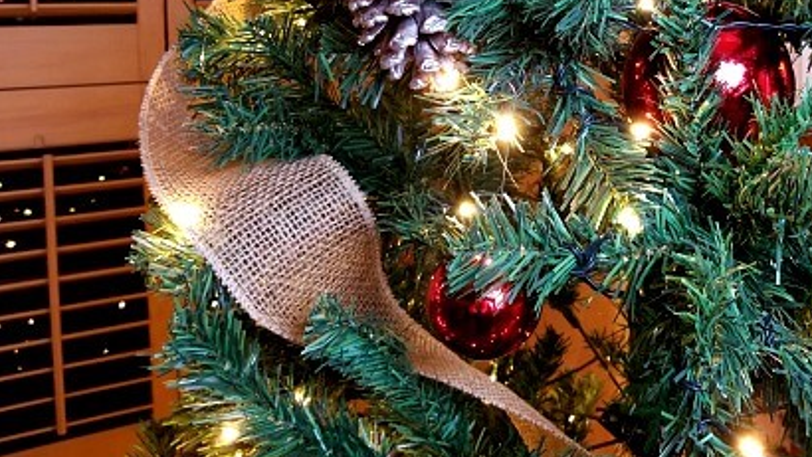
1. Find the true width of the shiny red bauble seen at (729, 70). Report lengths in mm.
86 millimeters
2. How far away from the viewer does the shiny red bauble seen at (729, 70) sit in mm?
679 millimeters
